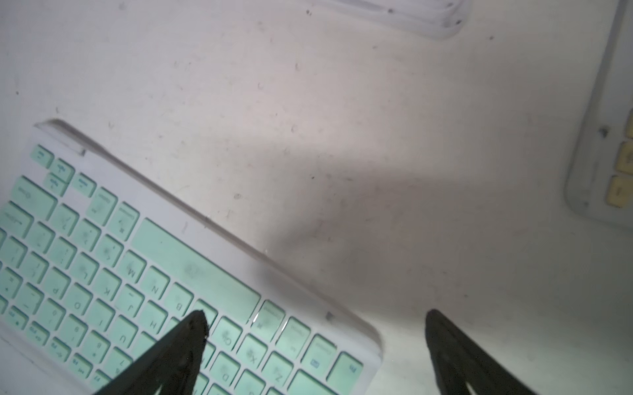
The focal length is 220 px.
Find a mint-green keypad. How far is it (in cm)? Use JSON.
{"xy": [64, 217], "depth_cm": 13.9}
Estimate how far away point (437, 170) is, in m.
0.125
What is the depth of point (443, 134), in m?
0.125
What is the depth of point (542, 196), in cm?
12.1
